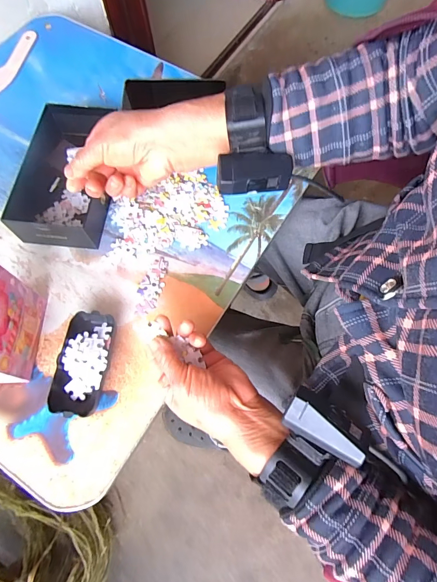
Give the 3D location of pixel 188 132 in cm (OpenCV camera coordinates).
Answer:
(-2.8, -14.8, 32.3)

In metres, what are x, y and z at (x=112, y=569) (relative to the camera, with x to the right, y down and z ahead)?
(-0.218, 0.573, 0.704)

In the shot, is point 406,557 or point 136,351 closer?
point 406,557

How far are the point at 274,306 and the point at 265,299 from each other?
3.1 centimetres

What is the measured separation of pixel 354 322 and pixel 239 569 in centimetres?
71.7

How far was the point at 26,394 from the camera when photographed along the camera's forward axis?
1.241 feet

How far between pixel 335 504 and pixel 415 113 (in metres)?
0.327

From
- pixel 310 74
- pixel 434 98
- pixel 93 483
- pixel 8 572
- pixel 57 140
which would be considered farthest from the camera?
pixel 8 572

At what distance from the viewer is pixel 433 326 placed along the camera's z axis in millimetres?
207

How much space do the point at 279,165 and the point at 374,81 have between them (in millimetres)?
101

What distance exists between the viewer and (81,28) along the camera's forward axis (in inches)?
22.96

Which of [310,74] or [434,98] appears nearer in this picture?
[434,98]

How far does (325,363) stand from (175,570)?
2.170 feet

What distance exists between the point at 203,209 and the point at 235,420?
279 mm

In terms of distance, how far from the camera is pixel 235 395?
311 mm

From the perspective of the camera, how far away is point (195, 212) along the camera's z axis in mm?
462

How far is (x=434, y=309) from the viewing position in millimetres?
209

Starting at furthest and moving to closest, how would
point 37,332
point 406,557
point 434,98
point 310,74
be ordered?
1. point 37,332
2. point 310,74
3. point 434,98
4. point 406,557

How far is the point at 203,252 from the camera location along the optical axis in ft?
1.462

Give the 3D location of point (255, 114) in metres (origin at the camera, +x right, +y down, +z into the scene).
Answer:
(0.033, -0.156, 0.308)

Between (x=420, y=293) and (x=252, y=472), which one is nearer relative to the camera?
(x=420, y=293)

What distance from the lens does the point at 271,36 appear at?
1.287m

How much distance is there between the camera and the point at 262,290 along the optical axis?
2.965 ft
